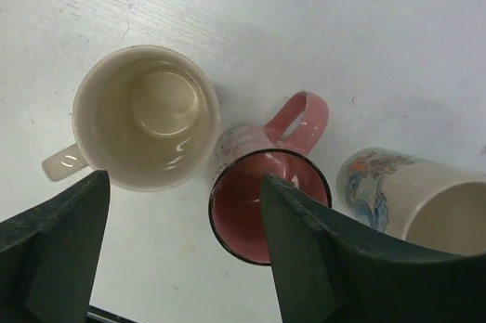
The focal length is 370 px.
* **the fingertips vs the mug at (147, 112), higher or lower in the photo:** lower
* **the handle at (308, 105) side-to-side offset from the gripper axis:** right by 84 millimeters
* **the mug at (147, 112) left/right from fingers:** left by 39 millimeters
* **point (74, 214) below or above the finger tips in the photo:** below
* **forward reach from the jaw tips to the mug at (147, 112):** 160 millimeters
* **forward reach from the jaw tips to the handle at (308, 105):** 97 millimeters
